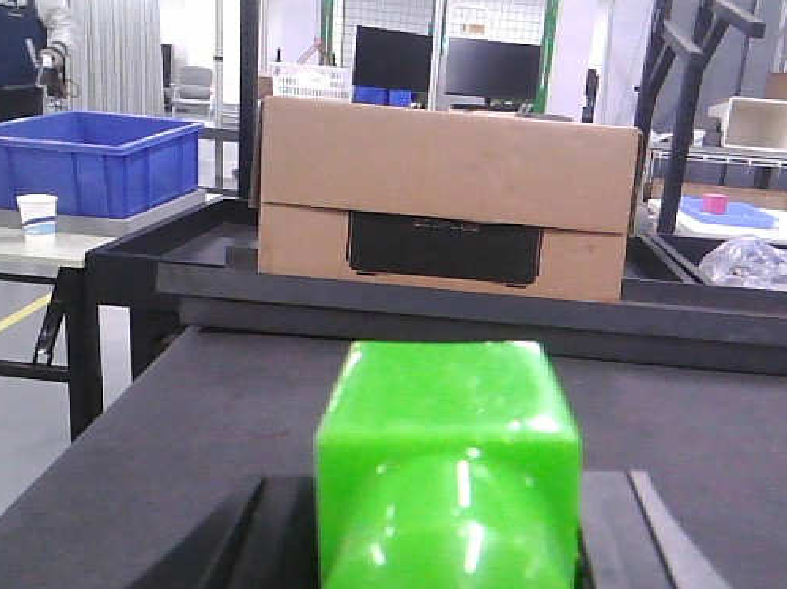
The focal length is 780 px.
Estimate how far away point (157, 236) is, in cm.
146.3
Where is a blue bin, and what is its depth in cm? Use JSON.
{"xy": [79, 163], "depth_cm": 142.5}
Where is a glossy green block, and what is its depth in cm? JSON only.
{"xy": [448, 512], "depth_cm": 8.2}
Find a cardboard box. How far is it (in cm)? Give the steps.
Position in the image: (448, 196)
Opposite edges: (260, 184), (628, 215)
Apparent size = √((628 - 260)² + (215 - 184)²) = 369 px
Real size ≈ 44.4 cm
Distance from the camera = focal length · real size / apparent size = 780 · 44.4 / 369 = 93.9 cm
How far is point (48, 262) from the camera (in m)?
1.323
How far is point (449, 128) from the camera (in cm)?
92.1
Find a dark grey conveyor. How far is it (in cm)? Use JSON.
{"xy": [767, 465], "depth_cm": 75.2}
